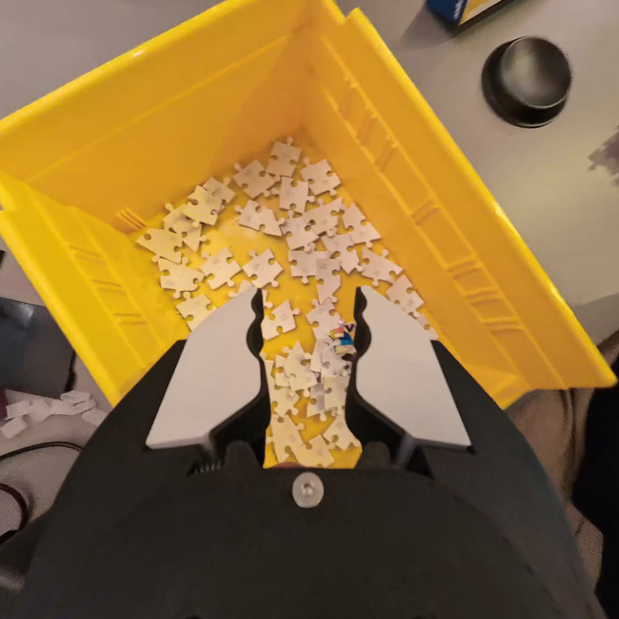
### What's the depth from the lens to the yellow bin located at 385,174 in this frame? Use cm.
18.6 cm

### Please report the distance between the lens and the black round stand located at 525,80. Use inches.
9.6 in

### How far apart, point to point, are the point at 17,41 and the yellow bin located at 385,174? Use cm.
34.2 cm

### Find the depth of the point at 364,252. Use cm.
23.1 cm

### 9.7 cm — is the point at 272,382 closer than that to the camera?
no

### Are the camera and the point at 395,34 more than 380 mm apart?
no

